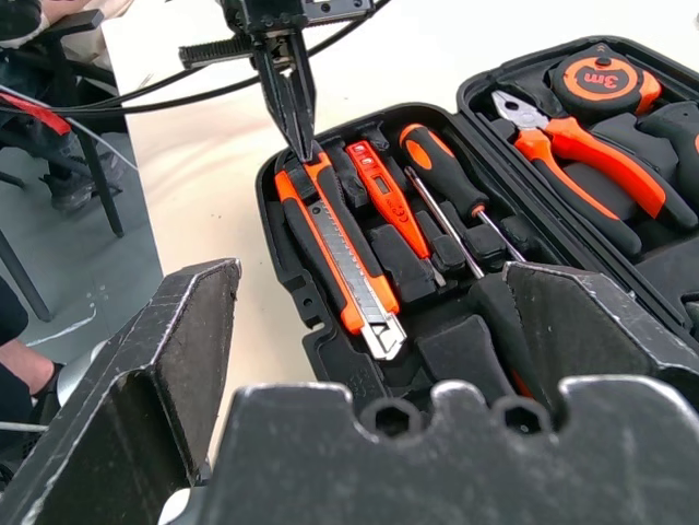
The camera is separated from the tape measure at (603, 78) by 11 inches.
The nearer to the camera, of the spot at (312, 113) and the spot at (563, 288), is the spot at (563, 288).
Measured from the camera, the spot at (594, 165) is 10 inches away.
Between the spot at (498, 21) and the spot at (455, 376), the one that lies farther from the camera is the spot at (498, 21).
Of the spot at (291, 255) and the spot at (671, 358), the more remote from the camera is the spot at (291, 255).
